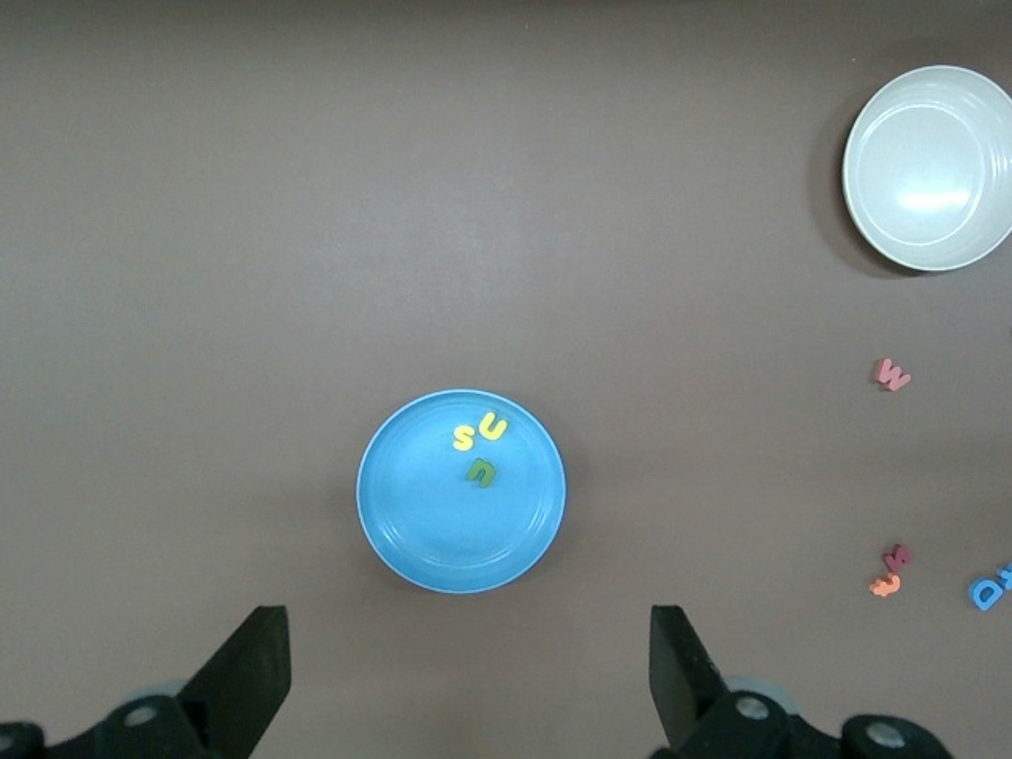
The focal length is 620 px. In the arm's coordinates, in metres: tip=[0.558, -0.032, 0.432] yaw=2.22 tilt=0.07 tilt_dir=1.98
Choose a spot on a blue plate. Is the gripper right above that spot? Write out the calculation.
Blue plate: pixel (422, 527)
Where the gripper would land: (468, 405)
Offset right in the picture ≈ -0.048 m
Offset up in the picture ≈ -0.119 m
Picture right, in the arm's axes = (cos(yaw), sin(yaw)) = (cos(2.22), sin(2.22)) = (-0.605, 0.797)
Picture up, in the arm's axes = (-sin(yaw), cos(yaw)) = (-0.797, -0.605)
Move = offset right * picture right + offset up * picture up = -0.048 * (-0.605, 0.797) + (-0.119) * (-0.797, -0.605) = (0.124, 0.034) m
Target = tip + move = (0.558, -0.032) + (0.124, 0.034) = (0.682, 0.002) m
Distance to move = sqrt(0.124^2 + 0.034^2) = 0.129 m
Lined up (within 0.02 m)? 0.129 >= 0.02, so no
